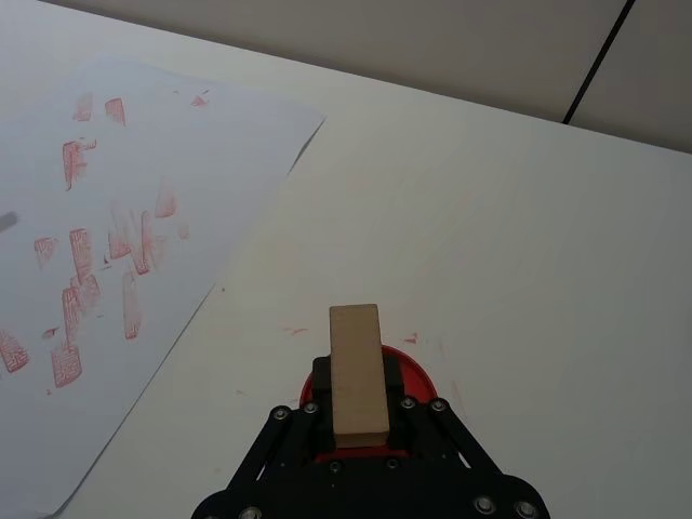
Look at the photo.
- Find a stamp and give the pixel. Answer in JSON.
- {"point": [358, 372]}
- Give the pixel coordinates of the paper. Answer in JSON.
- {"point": [142, 238]}
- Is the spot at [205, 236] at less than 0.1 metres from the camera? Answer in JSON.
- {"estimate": false}
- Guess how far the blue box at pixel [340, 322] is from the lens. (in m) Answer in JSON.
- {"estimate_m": null}
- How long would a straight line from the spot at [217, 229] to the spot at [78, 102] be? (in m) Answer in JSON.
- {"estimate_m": 0.168}
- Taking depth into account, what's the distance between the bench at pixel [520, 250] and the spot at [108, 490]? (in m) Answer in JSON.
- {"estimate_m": 0.253}
